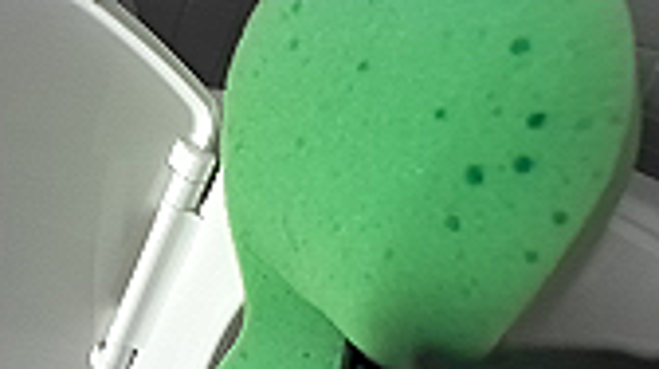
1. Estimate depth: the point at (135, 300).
The camera is 257 mm from the point at (135, 300).
